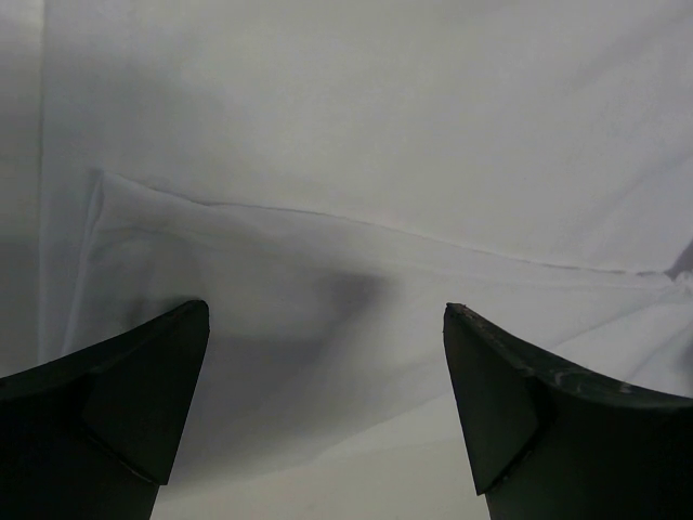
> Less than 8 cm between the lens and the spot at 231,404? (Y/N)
N
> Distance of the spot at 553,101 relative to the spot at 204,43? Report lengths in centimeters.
around 15.0 cm
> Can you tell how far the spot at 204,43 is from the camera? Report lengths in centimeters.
around 12.2 cm
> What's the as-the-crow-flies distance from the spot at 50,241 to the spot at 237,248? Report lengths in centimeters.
around 5.6 cm
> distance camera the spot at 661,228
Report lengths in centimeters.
around 26.5 cm
